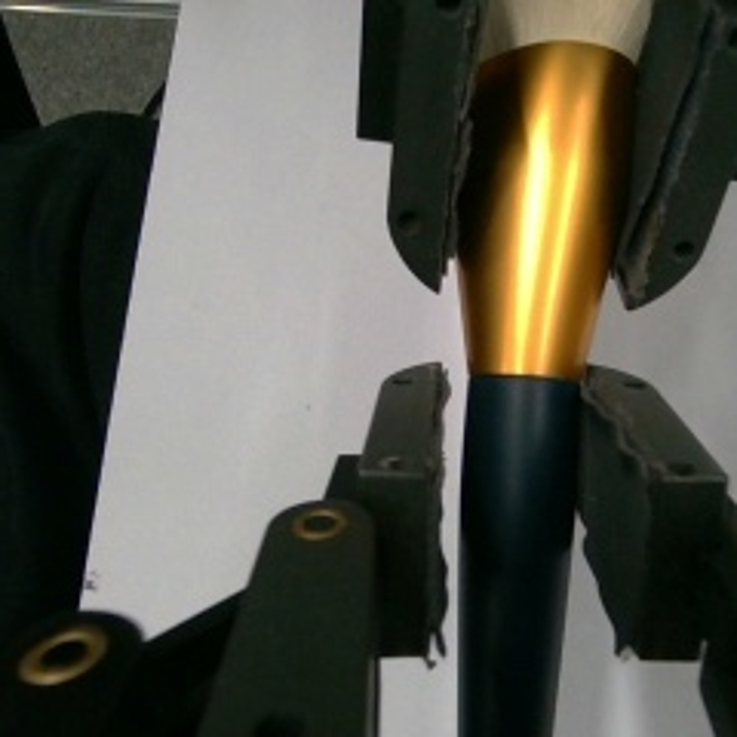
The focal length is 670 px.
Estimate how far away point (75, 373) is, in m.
0.235
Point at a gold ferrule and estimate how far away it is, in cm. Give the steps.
Location: (557, 87)
Edges: (523, 372), (559, 45)
Size in the image = √((559 − 523)² + (372 − 45)²) = 329 px
Real size ≈ 3.9 cm
Distance from the camera = focal length × real size / size in the image = 670 × 3.9 / 329 = 7.9 cm
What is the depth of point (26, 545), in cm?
21.5
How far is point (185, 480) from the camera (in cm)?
15.0
